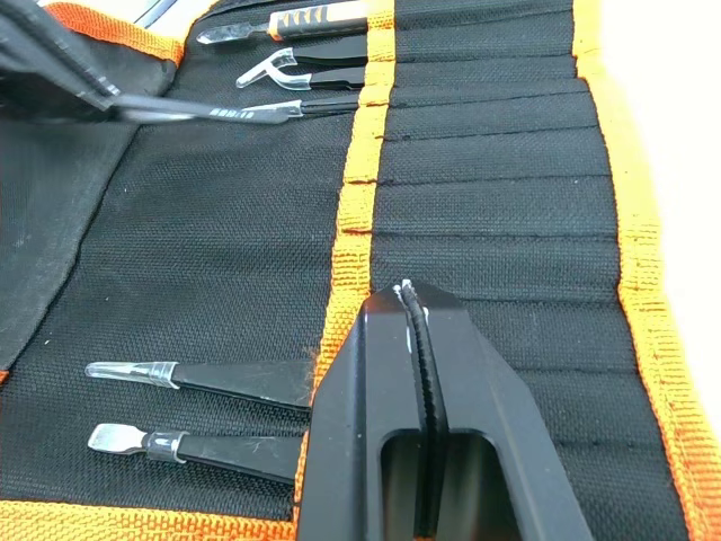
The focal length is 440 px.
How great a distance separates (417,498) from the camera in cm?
6.1

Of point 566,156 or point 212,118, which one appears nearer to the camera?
point 566,156

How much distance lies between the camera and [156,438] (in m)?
0.095

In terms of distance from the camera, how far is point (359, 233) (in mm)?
113

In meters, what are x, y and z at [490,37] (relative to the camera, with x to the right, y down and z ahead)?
(0.047, -0.082, 0.156)

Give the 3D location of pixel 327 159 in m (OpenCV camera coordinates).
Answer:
(-0.010, -0.033, 0.135)

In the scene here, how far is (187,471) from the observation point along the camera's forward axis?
93 mm

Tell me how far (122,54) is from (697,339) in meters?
0.214

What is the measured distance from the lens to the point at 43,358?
0.378ft

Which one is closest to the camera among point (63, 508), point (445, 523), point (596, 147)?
point (445, 523)

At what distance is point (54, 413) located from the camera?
10.7cm

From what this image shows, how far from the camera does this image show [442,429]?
0.190 feet

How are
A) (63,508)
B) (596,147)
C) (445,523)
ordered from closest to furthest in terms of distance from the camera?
(445,523) → (63,508) → (596,147)

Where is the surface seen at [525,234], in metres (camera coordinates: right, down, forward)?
(0.041, -0.008, 0.108)

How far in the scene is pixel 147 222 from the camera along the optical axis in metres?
0.137

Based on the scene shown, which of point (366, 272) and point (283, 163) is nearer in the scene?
point (366, 272)

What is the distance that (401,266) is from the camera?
0.107m

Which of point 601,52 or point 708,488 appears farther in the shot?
point 601,52

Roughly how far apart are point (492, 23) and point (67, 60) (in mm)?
141

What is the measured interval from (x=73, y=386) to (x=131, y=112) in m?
0.092

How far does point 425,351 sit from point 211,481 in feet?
0.184

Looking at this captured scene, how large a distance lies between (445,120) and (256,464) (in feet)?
0.357

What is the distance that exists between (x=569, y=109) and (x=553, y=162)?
0.078 feet
